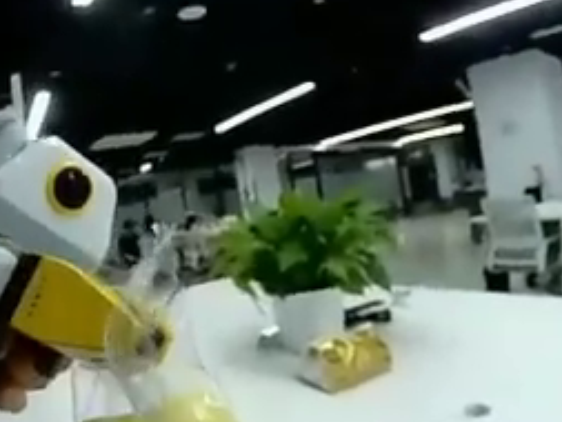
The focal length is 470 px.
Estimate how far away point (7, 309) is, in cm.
14.6
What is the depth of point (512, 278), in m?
2.909
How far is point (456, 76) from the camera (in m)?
4.914
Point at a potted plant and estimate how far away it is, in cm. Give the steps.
Location: (309, 249)
Endpoints: (270, 294), (367, 203)
Span in pixels = √((367 - 270)² + (294 - 203)²) = 133 px
Physical span ≈ 26.3 cm
Distance from the camera = focal length · physical span / span in pixels = 470 · 26.3 / 133 = 92.9 cm
